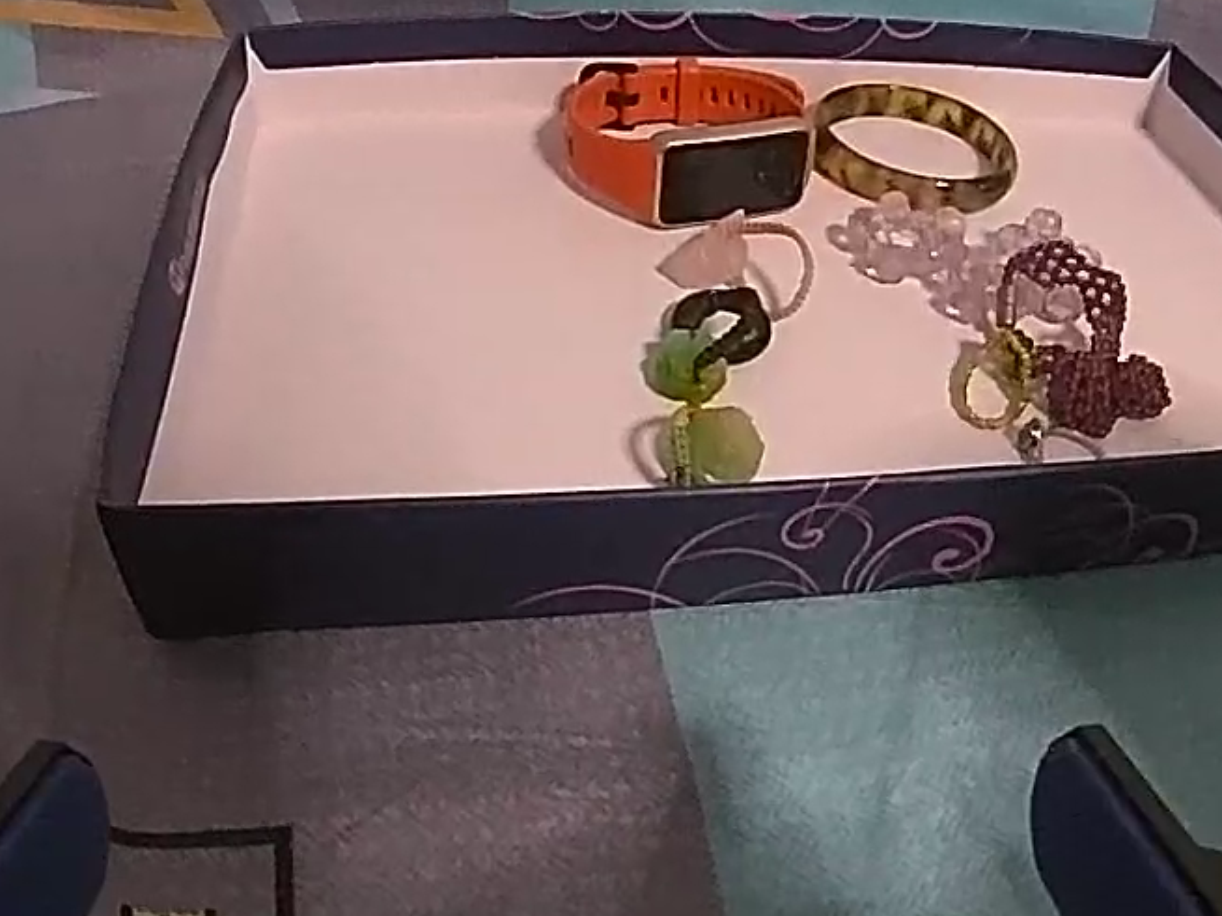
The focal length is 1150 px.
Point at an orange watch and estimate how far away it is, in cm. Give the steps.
Pixel: (676, 137)
Edge pixels: (566, 149), (812, 132)
Apparent size = sqrt((812 - 566)^2 + (149 - 132)^2) = 247 px
True size ≈ 6.2 cm
Depth = focal length * true size / apparent size = 1150 * 6.2 / 247 = 28.9 cm
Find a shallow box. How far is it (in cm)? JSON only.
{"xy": [375, 405], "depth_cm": 23.3}
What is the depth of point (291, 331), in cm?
25.0
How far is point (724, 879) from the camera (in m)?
0.161
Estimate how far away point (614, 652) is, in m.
0.192
